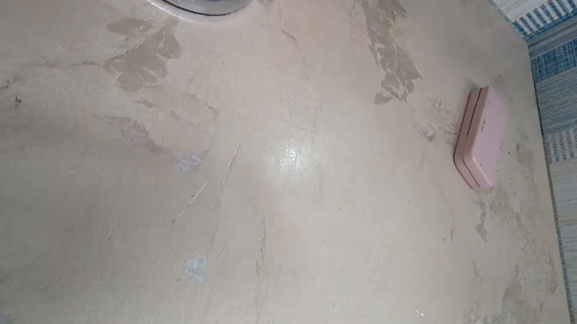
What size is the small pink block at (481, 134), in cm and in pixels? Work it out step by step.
Actual span ≈ 16.0 cm
Edge pixels: (471, 187), (491, 87)
Span in the image = √((491 − 471)² + (187 − 87)²) = 102 px
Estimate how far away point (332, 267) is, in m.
0.299
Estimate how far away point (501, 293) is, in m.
0.482
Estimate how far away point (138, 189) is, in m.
0.214
